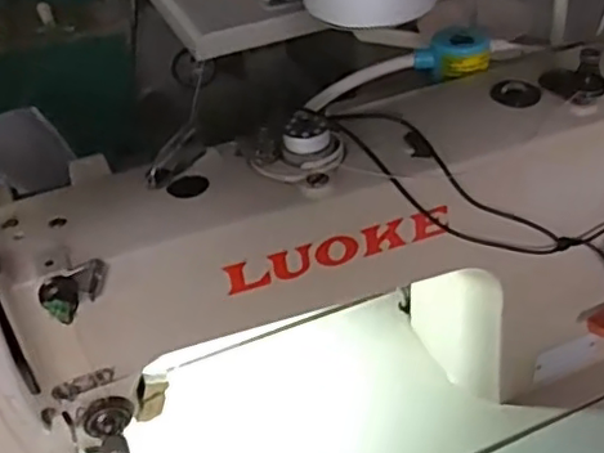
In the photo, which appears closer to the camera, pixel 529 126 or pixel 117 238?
pixel 117 238

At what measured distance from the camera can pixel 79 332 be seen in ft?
1.246

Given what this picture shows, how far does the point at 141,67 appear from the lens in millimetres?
2679

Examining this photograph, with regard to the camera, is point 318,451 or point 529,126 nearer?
point 529,126

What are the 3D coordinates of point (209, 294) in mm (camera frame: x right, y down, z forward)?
(-46, 35, 396)

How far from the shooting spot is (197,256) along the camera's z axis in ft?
1.265

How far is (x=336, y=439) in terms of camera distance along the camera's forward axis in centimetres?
53.6

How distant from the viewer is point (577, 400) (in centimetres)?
53.5

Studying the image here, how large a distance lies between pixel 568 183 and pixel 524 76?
0.263 feet

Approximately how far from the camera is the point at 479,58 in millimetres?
496

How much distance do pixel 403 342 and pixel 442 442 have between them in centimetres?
9.9

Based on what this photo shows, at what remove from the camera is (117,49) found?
8.699 ft

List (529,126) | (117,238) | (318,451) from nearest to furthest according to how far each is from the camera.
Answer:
(117,238) → (529,126) → (318,451)

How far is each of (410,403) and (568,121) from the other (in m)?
0.238

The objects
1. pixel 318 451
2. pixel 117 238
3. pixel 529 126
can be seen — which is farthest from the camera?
pixel 318 451

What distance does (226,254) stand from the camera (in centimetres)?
39.0

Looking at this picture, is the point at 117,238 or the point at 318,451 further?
the point at 318,451

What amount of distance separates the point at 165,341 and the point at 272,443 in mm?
171

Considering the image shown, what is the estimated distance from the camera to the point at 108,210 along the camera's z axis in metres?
0.398

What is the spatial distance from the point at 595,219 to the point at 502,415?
0.164 metres

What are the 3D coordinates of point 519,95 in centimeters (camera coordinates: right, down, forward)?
(13.4, -8.0, 45.3)

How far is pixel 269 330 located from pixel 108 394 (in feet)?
0.722

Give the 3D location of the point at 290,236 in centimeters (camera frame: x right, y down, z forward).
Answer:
(-0.5, 0.5, 39.6)
